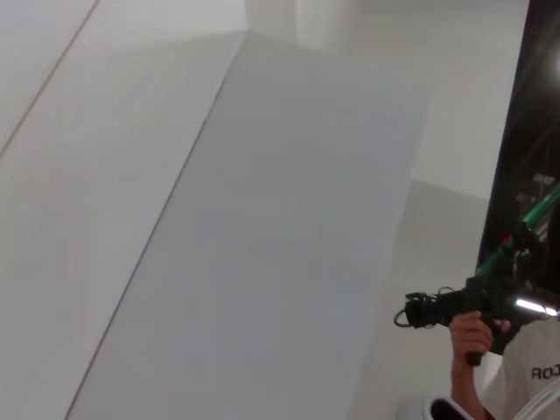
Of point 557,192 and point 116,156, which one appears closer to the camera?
point 116,156

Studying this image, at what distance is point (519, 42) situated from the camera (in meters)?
2.346

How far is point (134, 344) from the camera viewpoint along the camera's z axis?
0.817m

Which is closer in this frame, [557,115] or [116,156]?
[116,156]

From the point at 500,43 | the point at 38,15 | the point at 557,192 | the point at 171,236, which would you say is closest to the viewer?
the point at 38,15

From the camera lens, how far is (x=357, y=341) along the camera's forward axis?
2.708 ft

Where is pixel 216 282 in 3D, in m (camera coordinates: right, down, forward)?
(-0.093, 0.113, 0.860)

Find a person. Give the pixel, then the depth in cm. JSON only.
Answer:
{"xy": [469, 336], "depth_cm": 106.6}

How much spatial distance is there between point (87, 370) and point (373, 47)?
192.6 centimetres

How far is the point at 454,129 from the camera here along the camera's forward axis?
7.041 feet

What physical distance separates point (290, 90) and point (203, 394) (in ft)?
1.862

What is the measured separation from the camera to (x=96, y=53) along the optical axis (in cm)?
60.5

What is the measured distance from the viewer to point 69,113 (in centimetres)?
58.6

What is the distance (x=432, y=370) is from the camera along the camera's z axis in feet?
5.762

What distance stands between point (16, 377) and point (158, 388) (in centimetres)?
22.0

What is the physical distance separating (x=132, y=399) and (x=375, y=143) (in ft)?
1.941

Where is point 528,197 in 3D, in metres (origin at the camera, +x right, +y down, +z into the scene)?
(2.353, -0.141, 4.986)

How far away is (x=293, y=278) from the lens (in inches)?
34.07
